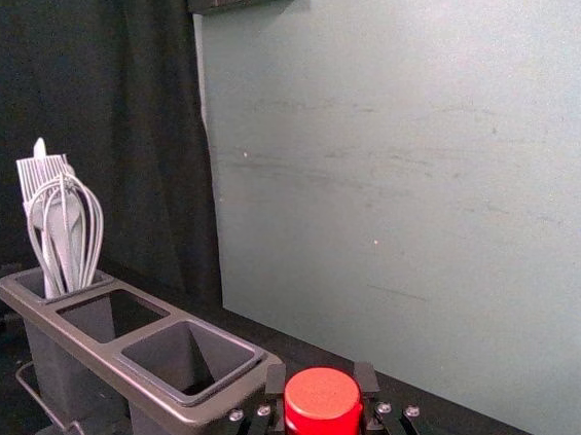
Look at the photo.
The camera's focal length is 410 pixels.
Depth reading at the spot at [245, 57]?

about 85.5 centimetres

How far from the spot at [160, 209] is the spot at [561, 293]?

about 81.6 centimetres

Report the point-to-point distance between the spot at [394, 41] and the spot at [189, 339].

about 59.6 centimetres

Please tell me the depth of the spot at [522, 139] as seen from the camera.

about 58.3 centimetres

Could you figure out which of the spot at [561, 293] and the spot at [189, 339] is farther away?

the spot at [561, 293]

Who is nearer to the camera, the spot at [160, 209] or the spot at [394, 41]?

the spot at [394, 41]

Depth estimate for the spot at [438, 35], please.

about 61.8 centimetres

